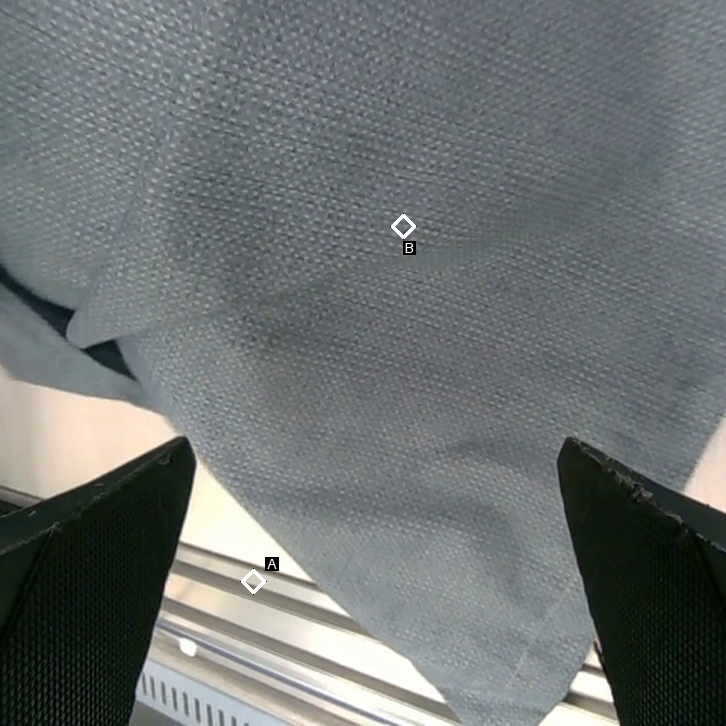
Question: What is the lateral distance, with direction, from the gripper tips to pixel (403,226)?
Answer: 0.8 cm to the right

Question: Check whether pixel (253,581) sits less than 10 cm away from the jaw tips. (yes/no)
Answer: No

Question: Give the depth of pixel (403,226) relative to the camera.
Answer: About 17.9 cm

